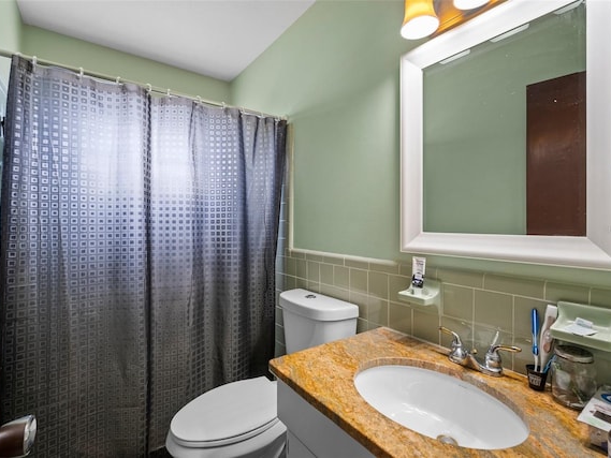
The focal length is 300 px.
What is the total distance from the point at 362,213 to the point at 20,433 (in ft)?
3.98

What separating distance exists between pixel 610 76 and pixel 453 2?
0.53m

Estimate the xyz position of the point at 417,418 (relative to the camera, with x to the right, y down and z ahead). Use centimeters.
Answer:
(33, 56, 88)

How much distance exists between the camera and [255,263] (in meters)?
1.74

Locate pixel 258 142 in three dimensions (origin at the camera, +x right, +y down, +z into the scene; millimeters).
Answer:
(-279, -510, 1742)

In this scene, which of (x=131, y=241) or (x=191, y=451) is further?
(x=131, y=241)

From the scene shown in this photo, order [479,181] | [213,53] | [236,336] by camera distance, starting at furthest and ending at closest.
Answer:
[213,53] > [236,336] > [479,181]

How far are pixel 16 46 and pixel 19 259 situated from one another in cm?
124

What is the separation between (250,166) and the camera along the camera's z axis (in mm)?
1723

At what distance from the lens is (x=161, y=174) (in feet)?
4.79

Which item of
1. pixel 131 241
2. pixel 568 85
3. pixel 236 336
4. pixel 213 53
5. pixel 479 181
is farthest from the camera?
pixel 213 53

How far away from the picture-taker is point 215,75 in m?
2.41

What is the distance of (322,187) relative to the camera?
1.59 metres

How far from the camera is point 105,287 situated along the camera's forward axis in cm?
133

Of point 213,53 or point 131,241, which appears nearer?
point 131,241

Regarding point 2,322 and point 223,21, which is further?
point 223,21

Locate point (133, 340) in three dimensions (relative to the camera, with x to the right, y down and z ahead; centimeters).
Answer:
(-82, 53, 140)

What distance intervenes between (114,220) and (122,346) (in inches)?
23.6

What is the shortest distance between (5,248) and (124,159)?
0.56 m

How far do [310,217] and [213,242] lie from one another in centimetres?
55

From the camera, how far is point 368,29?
132cm

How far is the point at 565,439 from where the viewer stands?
615 mm

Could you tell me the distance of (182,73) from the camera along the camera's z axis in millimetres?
2313
